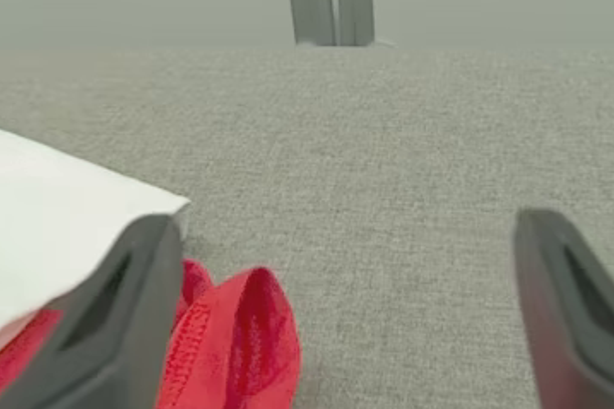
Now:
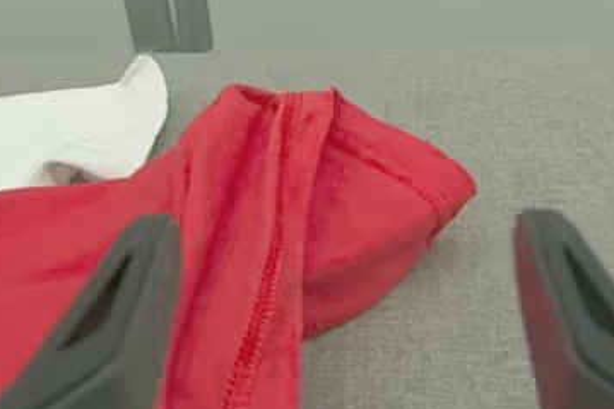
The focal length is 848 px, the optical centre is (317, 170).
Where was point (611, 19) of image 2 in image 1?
out of view
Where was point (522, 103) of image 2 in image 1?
out of view
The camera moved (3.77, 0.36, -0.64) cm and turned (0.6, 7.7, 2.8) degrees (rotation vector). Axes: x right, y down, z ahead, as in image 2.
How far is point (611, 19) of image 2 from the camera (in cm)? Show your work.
In image 1: out of view, so can't triangulate
Depth by eye ≈ 72.3 cm
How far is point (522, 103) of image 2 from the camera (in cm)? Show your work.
In image 1: out of view, so can't triangulate
Depth by eye ≈ 38.0 cm
